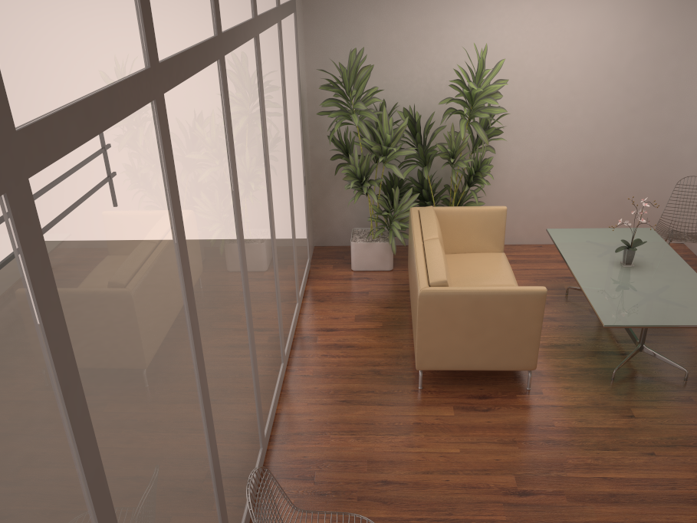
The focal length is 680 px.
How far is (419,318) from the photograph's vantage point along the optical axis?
4.68 meters

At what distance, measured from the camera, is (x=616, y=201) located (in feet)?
23.8

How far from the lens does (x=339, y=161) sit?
23.6 feet

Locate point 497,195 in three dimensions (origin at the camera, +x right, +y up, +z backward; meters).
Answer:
(1.56, 0.69, -7.27)

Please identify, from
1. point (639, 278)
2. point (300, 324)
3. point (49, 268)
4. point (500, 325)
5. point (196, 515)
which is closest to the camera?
point (49, 268)

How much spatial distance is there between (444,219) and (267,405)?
2642mm

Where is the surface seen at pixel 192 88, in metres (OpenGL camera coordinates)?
(-0.62, 0.68, -2.79)

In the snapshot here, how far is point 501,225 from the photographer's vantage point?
617 cm

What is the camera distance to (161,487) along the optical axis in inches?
88.0

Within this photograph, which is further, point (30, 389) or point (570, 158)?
point (570, 158)

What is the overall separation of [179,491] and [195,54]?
1.72m

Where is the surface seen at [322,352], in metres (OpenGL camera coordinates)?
(-0.21, -0.73, -5.43)

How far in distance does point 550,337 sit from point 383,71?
10.1ft

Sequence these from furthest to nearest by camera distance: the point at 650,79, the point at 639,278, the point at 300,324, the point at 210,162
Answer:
the point at 650,79 > the point at 300,324 > the point at 639,278 > the point at 210,162

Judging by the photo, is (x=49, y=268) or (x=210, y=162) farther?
(x=210, y=162)

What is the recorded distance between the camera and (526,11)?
21.6 feet

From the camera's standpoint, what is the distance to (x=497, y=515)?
371cm

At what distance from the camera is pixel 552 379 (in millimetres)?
4996

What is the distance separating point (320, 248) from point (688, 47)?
402cm

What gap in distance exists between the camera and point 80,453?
1631mm

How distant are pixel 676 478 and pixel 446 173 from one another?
4.02m

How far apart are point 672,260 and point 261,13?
3691mm

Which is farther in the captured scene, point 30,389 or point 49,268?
point 49,268
